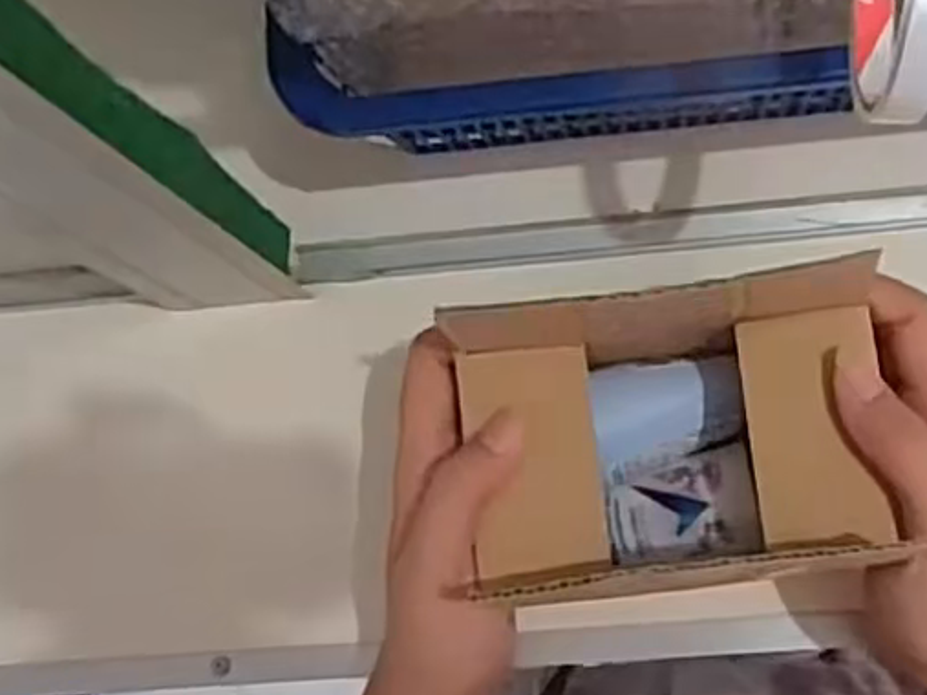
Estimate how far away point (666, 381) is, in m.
0.339
